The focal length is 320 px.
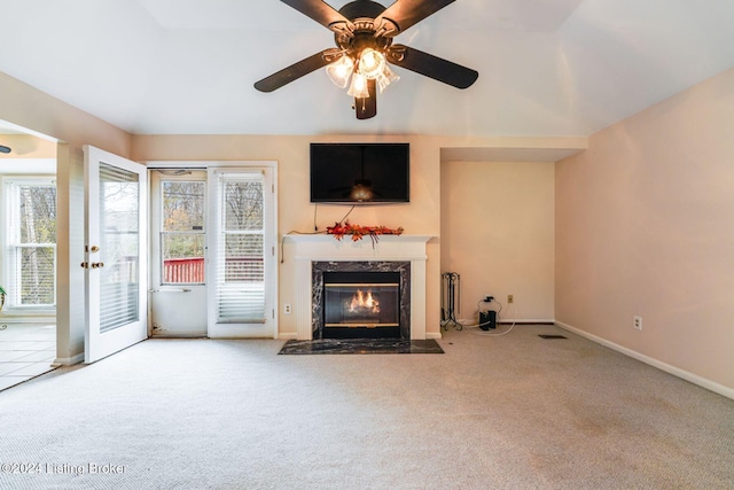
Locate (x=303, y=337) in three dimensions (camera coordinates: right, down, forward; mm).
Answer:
(-774, 1129, 3924)

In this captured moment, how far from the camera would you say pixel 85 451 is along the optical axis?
6.10 feet

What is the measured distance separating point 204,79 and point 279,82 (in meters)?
1.83

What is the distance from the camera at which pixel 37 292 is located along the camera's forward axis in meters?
4.84

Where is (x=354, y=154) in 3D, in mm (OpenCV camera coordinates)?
(-146, -1096, 3904)

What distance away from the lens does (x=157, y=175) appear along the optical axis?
412 cm

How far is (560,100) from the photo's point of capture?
352 centimetres

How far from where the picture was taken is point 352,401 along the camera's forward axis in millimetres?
2438

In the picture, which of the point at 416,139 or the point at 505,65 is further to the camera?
the point at 416,139

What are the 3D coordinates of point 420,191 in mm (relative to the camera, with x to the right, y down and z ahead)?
(664, -671, 4020)

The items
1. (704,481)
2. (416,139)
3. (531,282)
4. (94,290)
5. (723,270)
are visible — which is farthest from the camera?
(531,282)

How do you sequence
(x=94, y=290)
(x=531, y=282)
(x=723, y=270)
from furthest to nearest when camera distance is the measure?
(x=531, y=282) > (x=94, y=290) > (x=723, y=270)

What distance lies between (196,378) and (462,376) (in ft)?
7.75

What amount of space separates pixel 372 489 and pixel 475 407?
108 centimetres

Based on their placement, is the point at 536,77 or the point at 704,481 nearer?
the point at 704,481

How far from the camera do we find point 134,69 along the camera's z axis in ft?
10.2

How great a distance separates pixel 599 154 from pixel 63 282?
233 inches

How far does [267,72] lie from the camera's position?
3242 millimetres

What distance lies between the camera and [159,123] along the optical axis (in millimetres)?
3828

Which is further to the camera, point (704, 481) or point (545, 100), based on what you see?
point (545, 100)

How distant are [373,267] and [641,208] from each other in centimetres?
287

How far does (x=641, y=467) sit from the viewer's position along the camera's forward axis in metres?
1.72

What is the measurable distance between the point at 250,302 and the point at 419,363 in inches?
86.1
